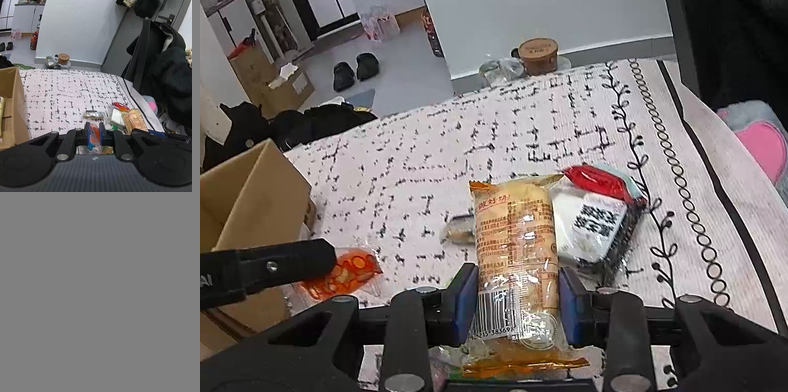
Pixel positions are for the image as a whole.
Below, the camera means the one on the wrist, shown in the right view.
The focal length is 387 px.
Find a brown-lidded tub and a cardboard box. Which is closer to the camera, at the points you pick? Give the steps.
Brown-lidded tub: at (537, 55), depth ~ 123.8 cm
Cardboard box: at (245, 197), depth ~ 27.2 cm
Depths: 27.2 < 123.8
Answer: cardboard box
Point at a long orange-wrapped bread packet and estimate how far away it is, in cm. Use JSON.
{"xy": [516, 253], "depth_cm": 14.3}
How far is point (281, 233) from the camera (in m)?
0.30
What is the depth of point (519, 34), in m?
1.35
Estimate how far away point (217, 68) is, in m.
1.40
